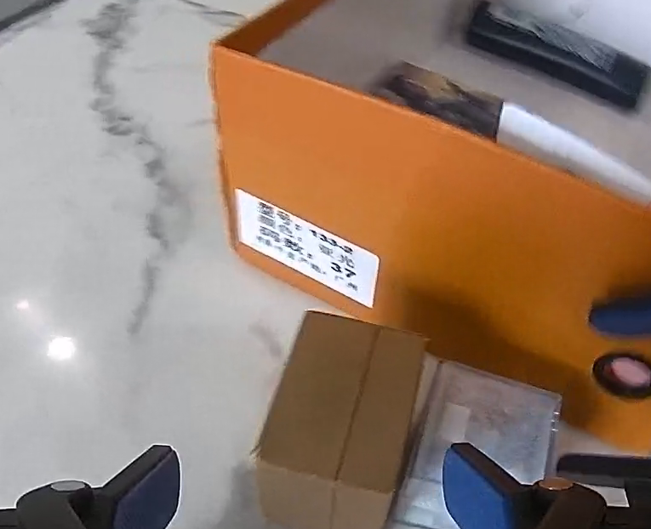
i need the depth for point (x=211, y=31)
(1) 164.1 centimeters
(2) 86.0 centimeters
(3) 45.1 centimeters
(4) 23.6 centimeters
(3) 45.1 centimeters
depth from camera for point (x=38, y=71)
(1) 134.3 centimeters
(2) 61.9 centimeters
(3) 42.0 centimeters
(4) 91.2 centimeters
(3) 42.0 centimeters
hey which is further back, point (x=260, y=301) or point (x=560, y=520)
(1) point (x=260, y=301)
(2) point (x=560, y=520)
(1) point (x=260, y=301)
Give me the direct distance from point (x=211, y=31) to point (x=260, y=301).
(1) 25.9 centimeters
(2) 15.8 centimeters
(1) 25.9 centimeters
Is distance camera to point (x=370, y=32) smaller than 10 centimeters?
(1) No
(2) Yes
(1) No
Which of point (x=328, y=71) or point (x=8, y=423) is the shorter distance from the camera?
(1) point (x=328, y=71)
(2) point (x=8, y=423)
(2) point (x=8, y=423)
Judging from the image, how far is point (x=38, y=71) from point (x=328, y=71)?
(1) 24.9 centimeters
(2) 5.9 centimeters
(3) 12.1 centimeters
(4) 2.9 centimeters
(1) 24.9 centimeters
